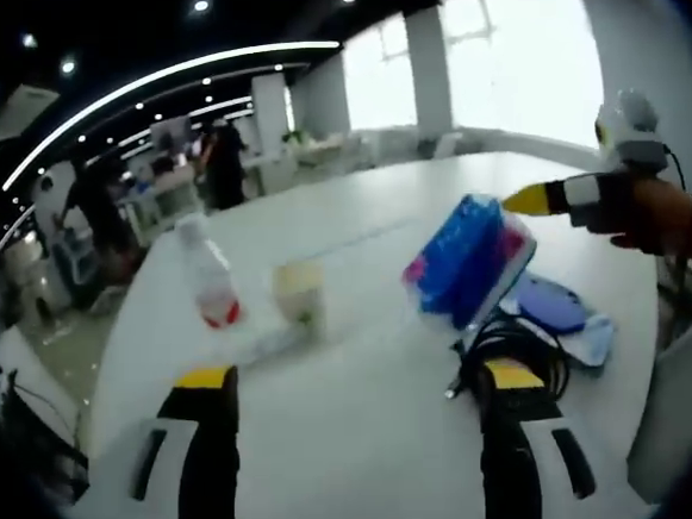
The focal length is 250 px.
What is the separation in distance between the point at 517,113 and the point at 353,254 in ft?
8.094

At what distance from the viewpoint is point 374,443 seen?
17.2 cm

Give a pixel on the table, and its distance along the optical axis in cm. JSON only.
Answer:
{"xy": [359, 435], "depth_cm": 18.1}

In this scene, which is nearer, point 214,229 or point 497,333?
point 497,333

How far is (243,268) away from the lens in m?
0.476

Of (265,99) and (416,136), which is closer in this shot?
(416,136)

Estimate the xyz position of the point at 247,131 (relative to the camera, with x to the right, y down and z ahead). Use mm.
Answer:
(-2318, -2956, 5012)

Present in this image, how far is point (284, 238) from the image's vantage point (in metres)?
0.573

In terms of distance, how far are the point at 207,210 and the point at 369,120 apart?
2879 millimetres

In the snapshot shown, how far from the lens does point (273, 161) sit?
2816mm

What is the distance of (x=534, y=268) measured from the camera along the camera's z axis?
13.26 inches

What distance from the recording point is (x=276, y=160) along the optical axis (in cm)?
283.5

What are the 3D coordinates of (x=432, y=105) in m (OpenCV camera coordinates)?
(1.035, -1.882, 2.531)

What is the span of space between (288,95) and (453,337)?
676.0 centimetres

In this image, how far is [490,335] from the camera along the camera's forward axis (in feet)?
0.693

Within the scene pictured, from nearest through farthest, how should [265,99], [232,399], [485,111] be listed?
[232,399] → [485,111] → [265,99]

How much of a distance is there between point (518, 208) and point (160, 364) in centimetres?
46.7

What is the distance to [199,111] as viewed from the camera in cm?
446.6

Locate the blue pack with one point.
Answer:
(468,258)
